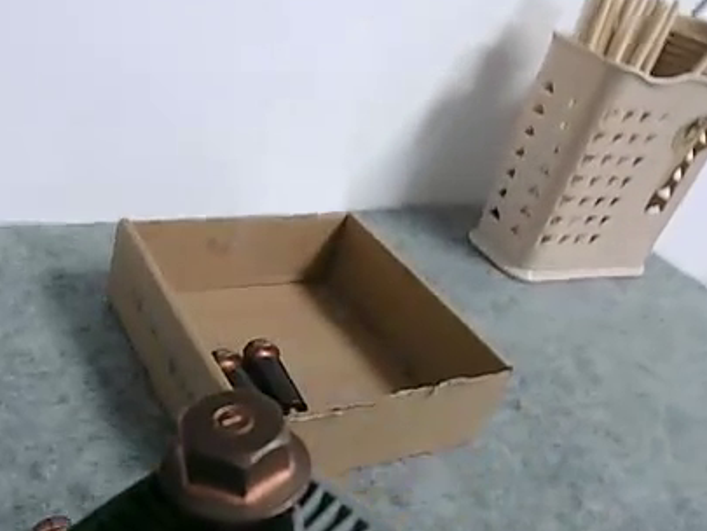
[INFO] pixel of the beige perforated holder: (611, 152)
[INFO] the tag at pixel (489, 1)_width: not found
